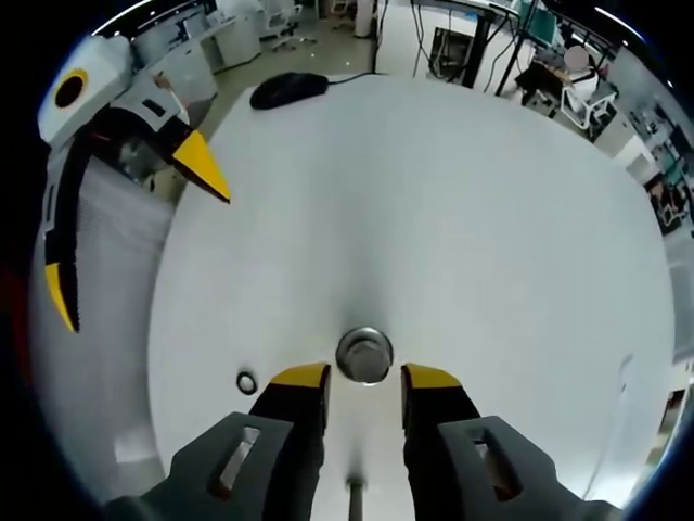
Input: Tell me: the black mouse at column 288, row 87 or the spot at column 292, row 236, which is nearer the camera? Answer in a sentence.
Output: The spot at column 292, row 236 is in front.
Input: Measure the straight-line distance from the black mouse at column 288, row 87 to the spot at column 438, row 165. In meters, please. Tell me briefly.
Output: 0.222 meters or so.
Input: What's the camera depth reading for the spot at column 215, row 288? In meters, please. Answer in a sentence.
Output: Its depth is about 0.171 meters.
Input: Which of the spot at column 521, row 176 or the spot at column 320, row 404 is the shorter distance from the camera? Answer in a sentence.
Output: The closer one is the spot at column 320, row 404.
Input: Depth of the spot at column 497, row 325 from the viewer? In meters, please. Tell me briefly.
Output: Roughly 0.155 meters.
